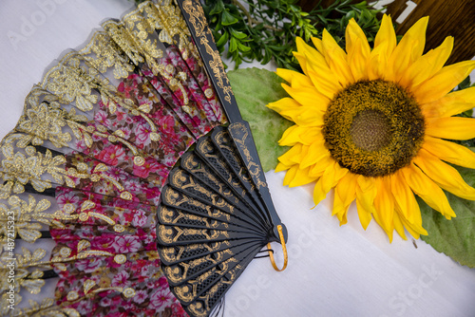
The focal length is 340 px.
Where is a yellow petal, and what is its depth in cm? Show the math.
Position in the image: (407, 50)
Opposite edges: (389, 80), (427, 17)
Size in pixels = √((427 - 389)² + (80 - 17)²) = 74 px
Real size ≈ 5.8 cm
Distance from the camera = focal length × real size / size in pixels = 340 × 5.8 / 74 = 26.6 cm
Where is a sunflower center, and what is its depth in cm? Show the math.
Position in the image: (373, 127)
Opposite edges: (322, 129), (424, 127)
Size in pixels = √((424 - 322)² + (129 - 127)²) = 102 px
Real size ≈ 8.5 cm
Distance from the camera = focal length × real size / size in pixels = 340 × 8.5 / 102 = 28.3 cm
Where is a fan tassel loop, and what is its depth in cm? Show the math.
Position in the image: (283, 250)
Opposite edges: (277, 270), (279, 225)
Size in pixels = √((279 - 277)² + (270 - 225)²) = 45 px
Real size ≈ 4.0 cm
Distance from the camera = focal length × real size / size in pixels = 340 × 4.0 / 45 = 30.2 cm
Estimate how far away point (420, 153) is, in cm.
28.4
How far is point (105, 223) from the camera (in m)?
0.270
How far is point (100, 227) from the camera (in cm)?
26.8
